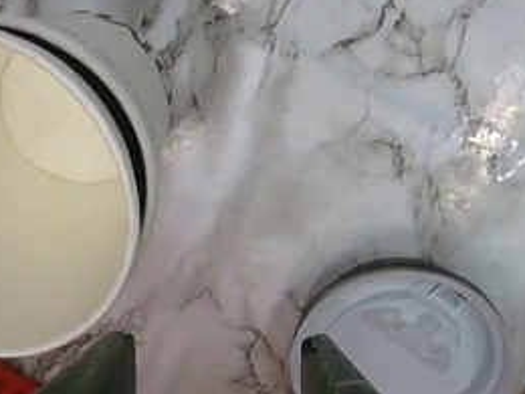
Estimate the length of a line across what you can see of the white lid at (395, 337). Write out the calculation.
Real span ≈ 8.7 cm
Endpoints: (308, 313), (506, 369)
Span in the image = √((506 - 308)² + (369 - 313)²) = 206 px
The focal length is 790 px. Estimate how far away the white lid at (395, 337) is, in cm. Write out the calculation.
Distance from the camera = focal length · real span / span in the image = 790 · 8.7 / 206 = 33.4 cm
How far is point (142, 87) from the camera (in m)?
0.243
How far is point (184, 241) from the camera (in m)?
0.342
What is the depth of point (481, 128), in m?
0.313
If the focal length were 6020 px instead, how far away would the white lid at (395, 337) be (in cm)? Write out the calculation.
Distance from the camera = focal length · real span / span in the image = 6020 · 8.7 / 206 = 254.2 cm
